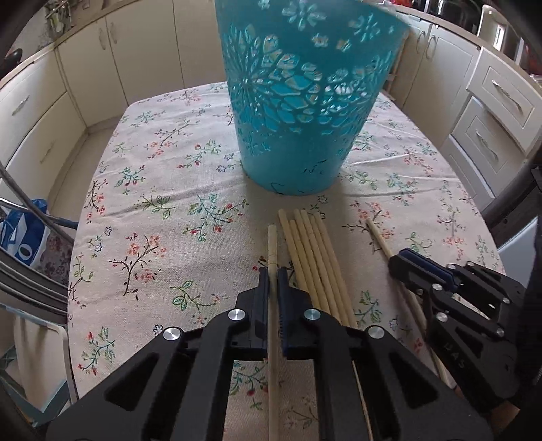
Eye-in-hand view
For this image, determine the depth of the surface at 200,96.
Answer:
about 0.279 meters
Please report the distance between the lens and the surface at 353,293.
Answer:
about 0.142 meters
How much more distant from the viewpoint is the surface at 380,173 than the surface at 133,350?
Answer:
about 0.106 meters
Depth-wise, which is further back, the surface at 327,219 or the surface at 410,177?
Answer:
the surface at 410,177
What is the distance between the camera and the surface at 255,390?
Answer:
about 0.102 meters
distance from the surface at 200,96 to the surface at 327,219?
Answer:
about 0.276 meters
